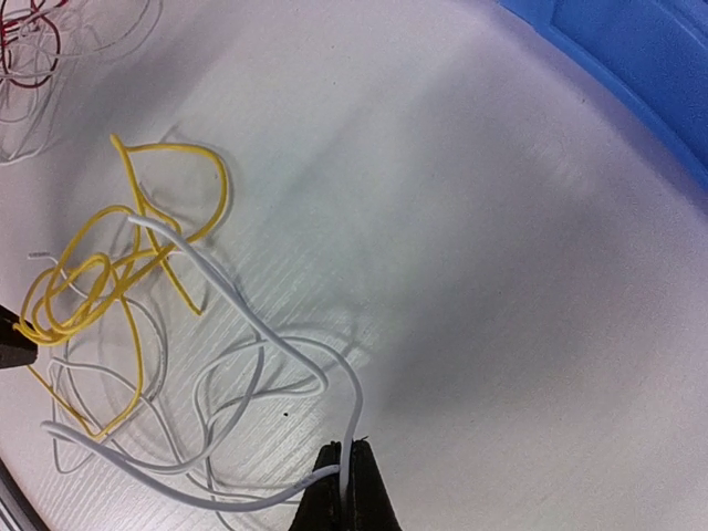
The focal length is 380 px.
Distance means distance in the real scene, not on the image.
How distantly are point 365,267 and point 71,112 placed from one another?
154mm

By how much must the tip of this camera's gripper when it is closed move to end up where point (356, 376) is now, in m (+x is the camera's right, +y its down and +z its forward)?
(0.004, -0.020, 0.014)

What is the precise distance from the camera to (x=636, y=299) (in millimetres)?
92

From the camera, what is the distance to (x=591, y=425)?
93 millimetres

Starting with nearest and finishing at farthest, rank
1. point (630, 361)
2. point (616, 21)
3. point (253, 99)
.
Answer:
point (616, 21) → point (630, 361) → point (253, 99)

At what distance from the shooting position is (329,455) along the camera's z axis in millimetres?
84

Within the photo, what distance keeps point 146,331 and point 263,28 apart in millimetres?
117

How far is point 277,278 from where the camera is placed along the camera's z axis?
11.3 cm

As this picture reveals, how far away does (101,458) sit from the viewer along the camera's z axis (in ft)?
0.412

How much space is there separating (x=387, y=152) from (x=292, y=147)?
0.029m

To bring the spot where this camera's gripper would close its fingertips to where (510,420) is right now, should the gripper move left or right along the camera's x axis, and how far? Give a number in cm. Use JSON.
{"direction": "right", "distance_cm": 4.9}

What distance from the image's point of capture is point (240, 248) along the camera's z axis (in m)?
0.115

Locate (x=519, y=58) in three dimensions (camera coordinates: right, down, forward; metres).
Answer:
(0.055, -0.067, 0.101)

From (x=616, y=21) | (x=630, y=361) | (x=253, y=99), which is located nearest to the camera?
(x=616, y=21)

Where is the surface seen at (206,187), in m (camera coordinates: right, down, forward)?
(-0.046, -0.026, 0.118)

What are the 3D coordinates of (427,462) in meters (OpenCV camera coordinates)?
(0.024, 0.059, 0.102)

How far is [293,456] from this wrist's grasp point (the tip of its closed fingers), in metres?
0.024

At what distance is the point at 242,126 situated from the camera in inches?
4.60

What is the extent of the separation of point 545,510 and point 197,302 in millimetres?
134

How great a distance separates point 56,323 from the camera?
0.128 meters

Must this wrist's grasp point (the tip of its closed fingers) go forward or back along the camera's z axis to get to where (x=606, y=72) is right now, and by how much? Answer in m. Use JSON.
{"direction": "back", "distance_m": 0.022}

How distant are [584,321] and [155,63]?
180 millimetres

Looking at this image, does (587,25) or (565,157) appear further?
(565,157)

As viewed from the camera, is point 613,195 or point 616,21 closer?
point 616,21

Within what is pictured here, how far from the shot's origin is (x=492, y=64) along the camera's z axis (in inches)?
4.03

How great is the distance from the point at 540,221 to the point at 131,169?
141 mm

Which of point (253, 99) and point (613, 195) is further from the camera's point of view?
point (253, 99)
